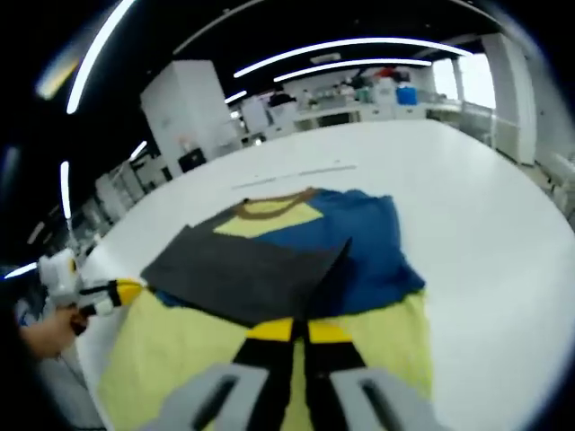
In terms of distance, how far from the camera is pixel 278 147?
70.8 cm

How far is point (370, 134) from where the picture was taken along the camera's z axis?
538 millimetres

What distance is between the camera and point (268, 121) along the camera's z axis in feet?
6.785

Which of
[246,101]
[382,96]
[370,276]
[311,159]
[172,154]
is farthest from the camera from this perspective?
[172,154]

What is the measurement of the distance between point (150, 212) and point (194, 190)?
29.1cm

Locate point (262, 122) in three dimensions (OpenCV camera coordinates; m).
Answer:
(-0.409, -1.381, 2.060)

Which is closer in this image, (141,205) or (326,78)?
(141,205)

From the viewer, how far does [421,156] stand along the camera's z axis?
309 mm

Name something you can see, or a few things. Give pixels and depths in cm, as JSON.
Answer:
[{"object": "blue bin", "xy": [406, 95], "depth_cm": 151.1}]

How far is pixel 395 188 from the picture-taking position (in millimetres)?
243

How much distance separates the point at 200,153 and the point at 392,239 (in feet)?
9.019

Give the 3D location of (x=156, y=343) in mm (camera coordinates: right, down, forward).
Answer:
(-154, 123, 140)

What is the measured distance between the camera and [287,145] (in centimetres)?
69.4

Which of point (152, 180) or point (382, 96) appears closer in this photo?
point (382, 96)

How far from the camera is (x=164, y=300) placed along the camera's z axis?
0.607 ft

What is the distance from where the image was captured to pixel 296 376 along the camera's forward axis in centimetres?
9.9

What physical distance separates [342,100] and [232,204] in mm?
3422

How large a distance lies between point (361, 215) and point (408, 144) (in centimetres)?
35.4
